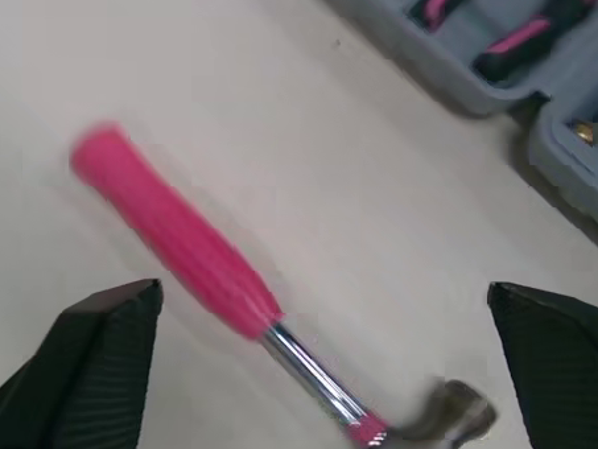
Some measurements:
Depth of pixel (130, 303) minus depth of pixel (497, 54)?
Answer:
-12.7 cm
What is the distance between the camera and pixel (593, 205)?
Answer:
19.9 cm
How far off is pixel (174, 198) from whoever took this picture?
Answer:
19.7 cm
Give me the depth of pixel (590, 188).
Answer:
19.7 cm
